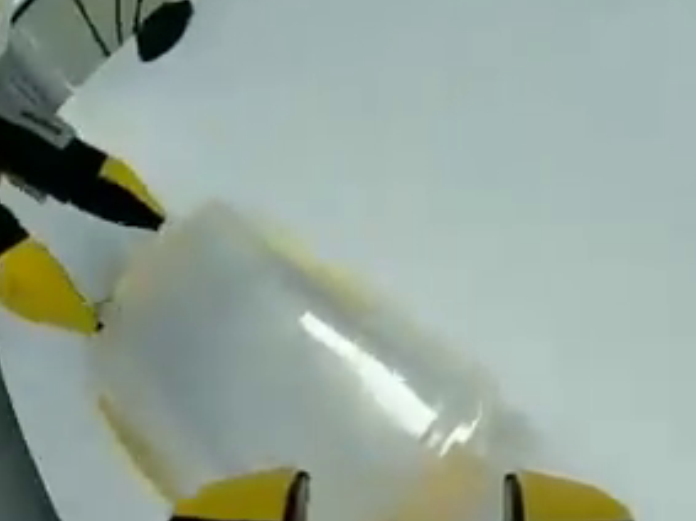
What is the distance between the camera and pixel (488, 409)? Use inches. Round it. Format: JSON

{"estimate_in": 9}

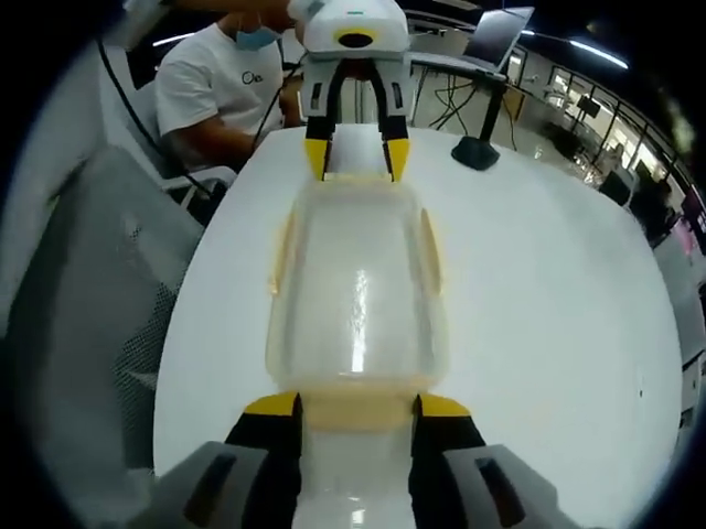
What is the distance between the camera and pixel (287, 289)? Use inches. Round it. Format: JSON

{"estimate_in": 7}

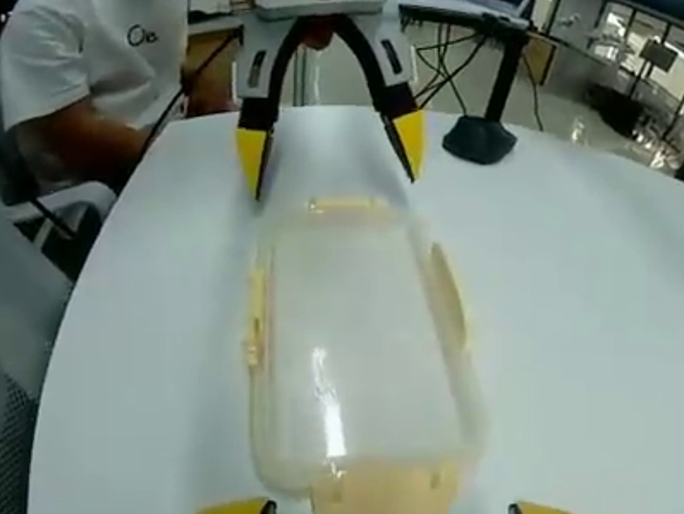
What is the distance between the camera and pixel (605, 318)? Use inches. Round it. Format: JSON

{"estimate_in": 8}

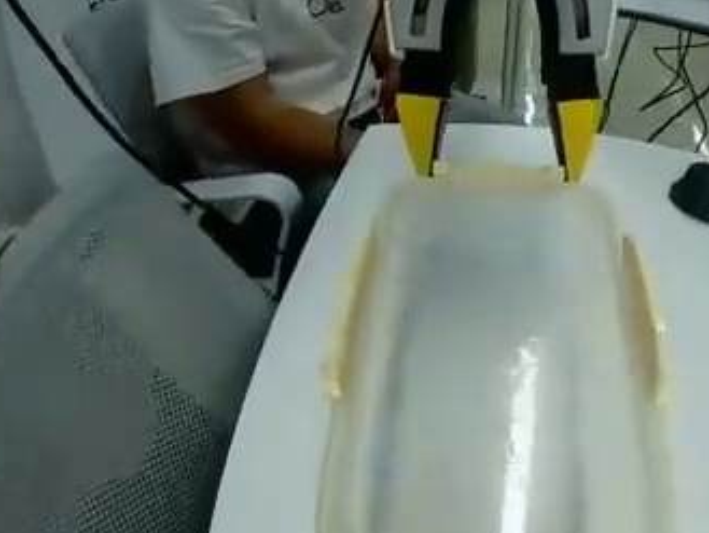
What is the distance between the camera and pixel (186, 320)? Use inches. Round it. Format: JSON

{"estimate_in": 12}

